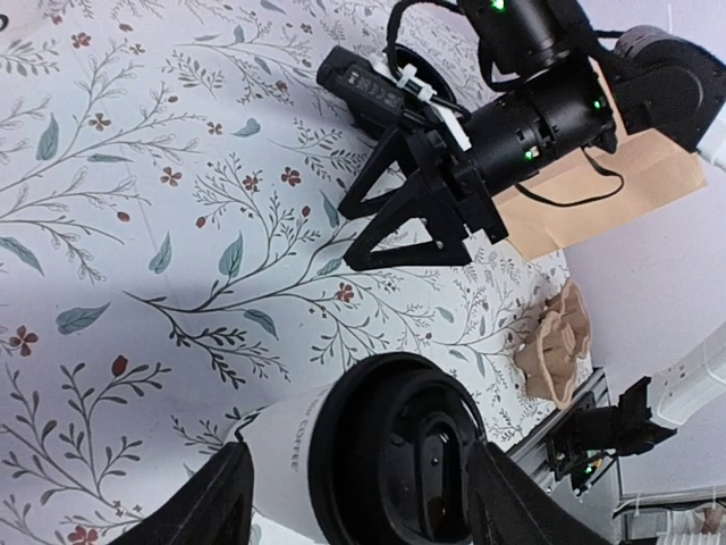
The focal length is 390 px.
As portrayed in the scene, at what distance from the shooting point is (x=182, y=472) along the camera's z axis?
0.565 feet

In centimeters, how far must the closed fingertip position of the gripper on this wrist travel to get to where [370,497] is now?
2.2

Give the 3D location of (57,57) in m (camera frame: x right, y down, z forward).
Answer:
(-0.207, -0.143, 0.181)

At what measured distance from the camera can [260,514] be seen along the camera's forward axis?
18.9 centimetres

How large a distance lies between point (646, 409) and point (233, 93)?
540 mm

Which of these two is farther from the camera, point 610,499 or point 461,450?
point 610,499

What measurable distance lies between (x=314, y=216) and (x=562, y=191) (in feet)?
0.964

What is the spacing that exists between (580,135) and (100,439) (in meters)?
0.324

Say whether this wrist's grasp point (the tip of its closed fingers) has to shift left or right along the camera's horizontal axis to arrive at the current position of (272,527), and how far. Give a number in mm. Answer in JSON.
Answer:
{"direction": "left", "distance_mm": 52}

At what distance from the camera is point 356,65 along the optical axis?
7.32 inches

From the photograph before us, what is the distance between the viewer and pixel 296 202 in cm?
28.0

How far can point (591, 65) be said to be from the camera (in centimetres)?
19.2

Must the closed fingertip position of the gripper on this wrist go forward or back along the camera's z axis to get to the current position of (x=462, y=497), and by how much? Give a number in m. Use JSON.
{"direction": "forward", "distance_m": 0.029}

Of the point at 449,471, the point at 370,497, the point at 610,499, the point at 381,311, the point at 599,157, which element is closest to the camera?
the point at 370,497

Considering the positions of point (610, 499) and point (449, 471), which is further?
point (610, 499)

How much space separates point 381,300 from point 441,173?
0.411 ft

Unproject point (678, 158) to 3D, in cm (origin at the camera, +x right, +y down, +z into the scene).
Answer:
(34.3, -11.7, 30.7)

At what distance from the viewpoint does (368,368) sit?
5.28 inches

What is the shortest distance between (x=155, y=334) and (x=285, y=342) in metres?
0.082

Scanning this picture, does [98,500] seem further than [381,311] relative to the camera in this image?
No

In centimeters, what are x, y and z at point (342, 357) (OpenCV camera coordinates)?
(-1.2, 6.2, 26.4)

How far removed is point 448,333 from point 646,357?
50.9 cm

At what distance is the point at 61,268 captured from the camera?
0.163 meters

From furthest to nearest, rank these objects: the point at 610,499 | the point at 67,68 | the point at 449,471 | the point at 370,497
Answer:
1. the point at 610,499
2. the point at 67,68
3. the point at 449,471
4. the point at 370,497

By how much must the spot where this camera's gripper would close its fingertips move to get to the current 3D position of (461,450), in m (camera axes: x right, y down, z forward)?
(0.038, 0.017, 0.037)

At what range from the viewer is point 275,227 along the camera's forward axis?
26.2 cm

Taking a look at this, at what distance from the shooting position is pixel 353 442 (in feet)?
0.375
